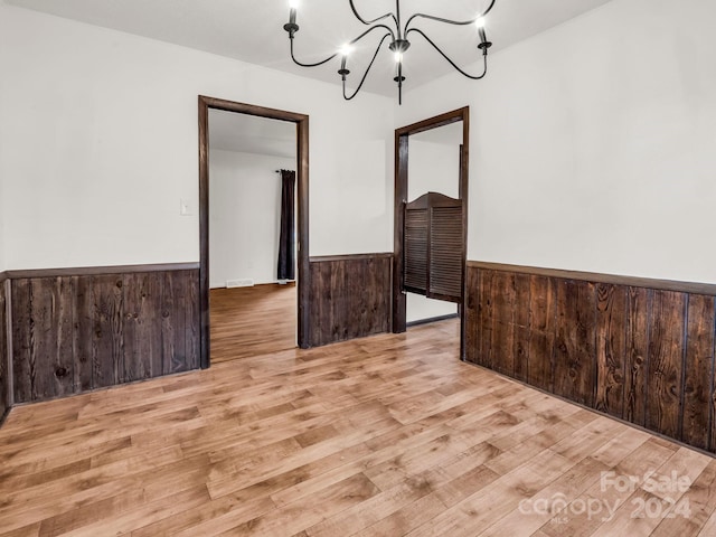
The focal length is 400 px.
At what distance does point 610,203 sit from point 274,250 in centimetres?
624

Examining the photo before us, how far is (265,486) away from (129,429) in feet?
3.26

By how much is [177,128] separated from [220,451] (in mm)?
2263

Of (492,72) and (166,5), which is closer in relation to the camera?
(166,5)

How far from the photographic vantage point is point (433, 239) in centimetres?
371

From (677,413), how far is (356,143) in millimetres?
3144

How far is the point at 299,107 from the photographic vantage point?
348cm

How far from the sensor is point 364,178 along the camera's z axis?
3.95 meters

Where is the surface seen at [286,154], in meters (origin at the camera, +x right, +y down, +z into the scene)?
(-1.33, -2.13, 7.48)

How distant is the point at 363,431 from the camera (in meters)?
2.18

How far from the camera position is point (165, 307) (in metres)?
2.97

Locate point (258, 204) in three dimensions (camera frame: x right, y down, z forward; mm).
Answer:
(-1874, -1218, 7551)

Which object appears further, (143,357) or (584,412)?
(143,357)

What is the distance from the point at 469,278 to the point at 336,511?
220 cm

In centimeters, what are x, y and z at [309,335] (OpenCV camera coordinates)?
(-45, 61, 366)

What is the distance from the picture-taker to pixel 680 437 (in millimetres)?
2090

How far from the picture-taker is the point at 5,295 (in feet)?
7.80

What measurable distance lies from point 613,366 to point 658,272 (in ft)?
1.99

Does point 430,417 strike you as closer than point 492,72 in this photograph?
Yes

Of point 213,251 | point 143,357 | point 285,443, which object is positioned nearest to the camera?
point 285,443

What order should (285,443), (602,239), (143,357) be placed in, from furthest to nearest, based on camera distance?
(143,357)
(602,239)
(285,443)

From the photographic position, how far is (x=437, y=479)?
1.77 metres

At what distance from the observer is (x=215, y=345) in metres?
3.72
